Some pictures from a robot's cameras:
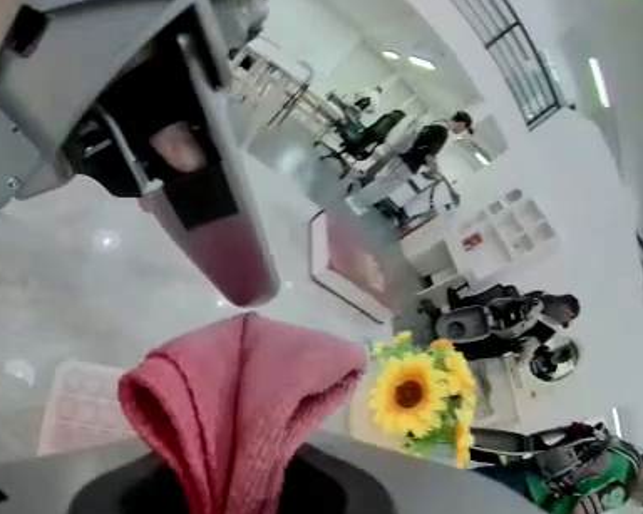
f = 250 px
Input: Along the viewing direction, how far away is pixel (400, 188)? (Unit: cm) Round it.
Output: Approximately 395 centimeters.
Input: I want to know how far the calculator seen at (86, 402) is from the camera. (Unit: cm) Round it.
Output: Approximately 11 centimeters.
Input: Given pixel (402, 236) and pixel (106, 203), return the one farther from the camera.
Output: Pixel (402, 236).
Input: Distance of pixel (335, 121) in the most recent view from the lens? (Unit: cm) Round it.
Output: Approximately 393 centimeters.
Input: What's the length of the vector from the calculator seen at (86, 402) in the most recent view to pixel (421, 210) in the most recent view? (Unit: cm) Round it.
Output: Approximately 452 centimeters.
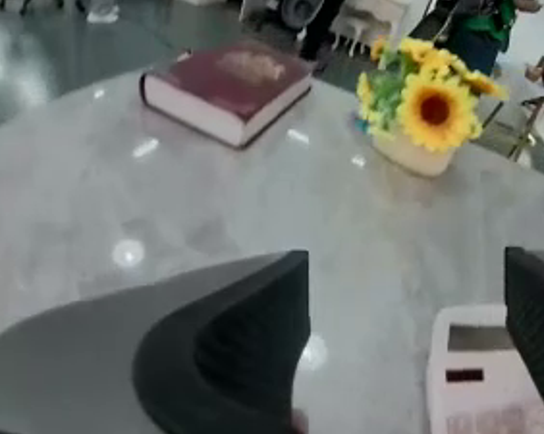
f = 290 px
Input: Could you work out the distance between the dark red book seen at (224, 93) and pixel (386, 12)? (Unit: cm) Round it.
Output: Approximately 302 centimeters.
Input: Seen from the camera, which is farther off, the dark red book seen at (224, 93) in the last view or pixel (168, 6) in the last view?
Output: Pixel (168, 6) in the last view.
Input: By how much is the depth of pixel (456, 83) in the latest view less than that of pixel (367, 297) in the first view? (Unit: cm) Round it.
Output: 23 centimeters.
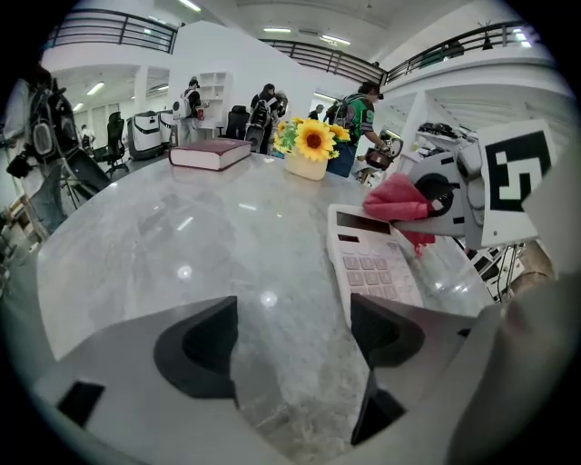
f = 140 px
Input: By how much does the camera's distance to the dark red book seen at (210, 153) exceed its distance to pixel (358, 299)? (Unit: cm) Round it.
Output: Approximately 18 centimeters.
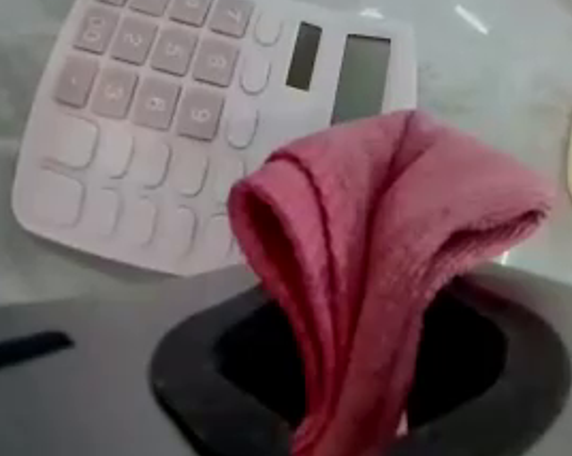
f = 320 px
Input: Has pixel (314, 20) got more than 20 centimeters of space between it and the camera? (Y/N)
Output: N.
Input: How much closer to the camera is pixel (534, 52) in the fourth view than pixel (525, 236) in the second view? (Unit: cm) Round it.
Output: 10 centimeters.
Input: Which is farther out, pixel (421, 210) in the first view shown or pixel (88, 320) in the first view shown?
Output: Pixel (421, 210) in the first view shown.
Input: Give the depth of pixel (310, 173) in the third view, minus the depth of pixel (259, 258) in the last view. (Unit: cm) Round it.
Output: 27 centimeters.
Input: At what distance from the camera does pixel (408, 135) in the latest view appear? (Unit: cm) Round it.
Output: Approximately 10 centimeters.
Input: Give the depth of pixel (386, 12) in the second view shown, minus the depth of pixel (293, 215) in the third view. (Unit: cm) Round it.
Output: 216 centimeters.
